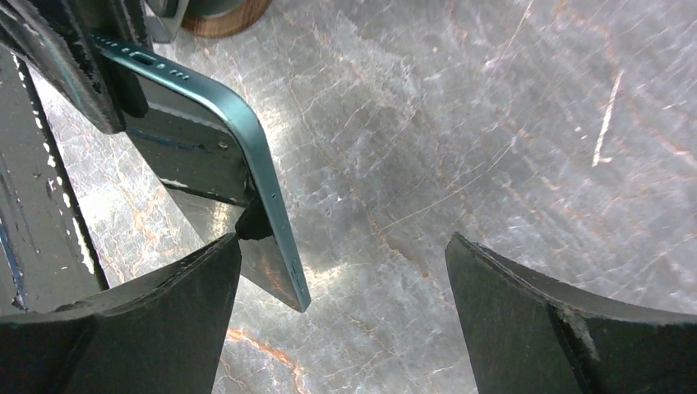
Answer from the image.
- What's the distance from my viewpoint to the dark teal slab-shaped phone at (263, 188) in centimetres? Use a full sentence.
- The distance from the camera to the dark teal slab-shaped phone at (263, 188) is 10.1 cm.
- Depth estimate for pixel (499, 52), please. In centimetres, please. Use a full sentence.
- The camera sees pixel (499, 52) at a depth of 25.3 cm.
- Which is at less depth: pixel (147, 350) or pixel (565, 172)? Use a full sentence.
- Pixel (147, 350) and pixel (565, 172) differ in depth, and the closer of them is pixel (147, 350).
